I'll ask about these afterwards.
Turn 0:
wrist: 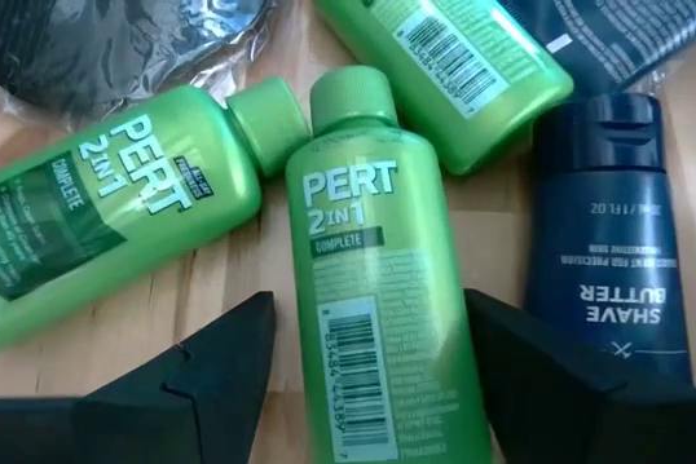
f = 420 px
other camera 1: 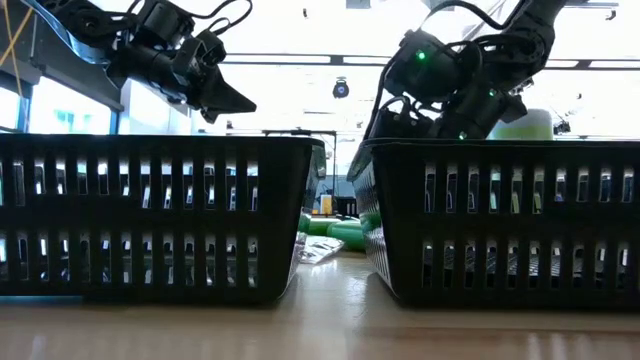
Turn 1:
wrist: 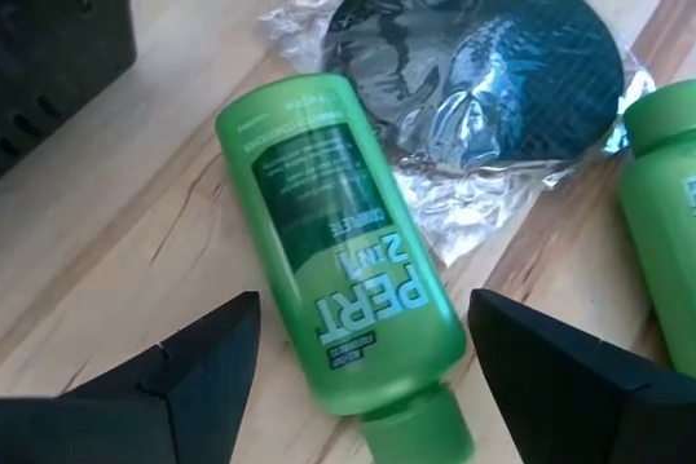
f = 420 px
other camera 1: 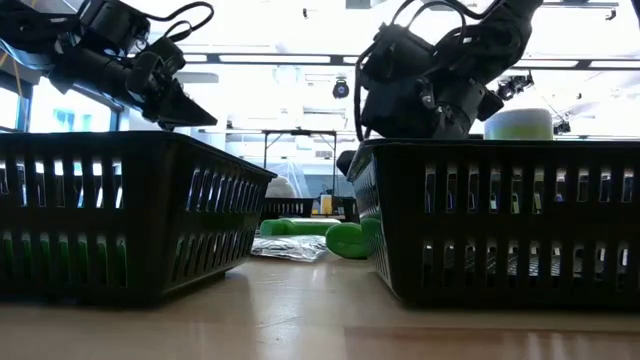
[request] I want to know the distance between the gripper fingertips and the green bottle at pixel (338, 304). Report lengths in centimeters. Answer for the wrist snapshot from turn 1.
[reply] 2.1cm
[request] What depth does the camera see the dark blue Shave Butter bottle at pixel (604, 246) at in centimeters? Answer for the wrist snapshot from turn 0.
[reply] 9.4cm
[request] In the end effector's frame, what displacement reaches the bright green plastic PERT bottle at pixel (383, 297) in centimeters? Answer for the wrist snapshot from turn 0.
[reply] 0.0cm to the right; 1.2cm up; 1.8cm back
